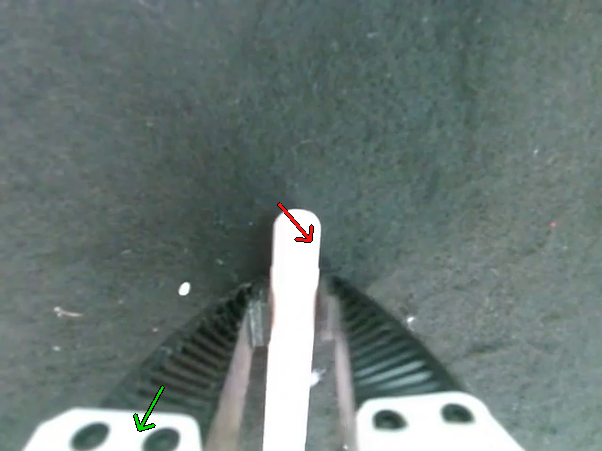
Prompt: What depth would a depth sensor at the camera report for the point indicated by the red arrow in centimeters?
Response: Close to 11.8cm.

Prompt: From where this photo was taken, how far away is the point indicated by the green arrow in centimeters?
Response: It's about 7.2cm away.

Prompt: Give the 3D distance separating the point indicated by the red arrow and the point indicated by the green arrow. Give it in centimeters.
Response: Best guess: 6.2cm.

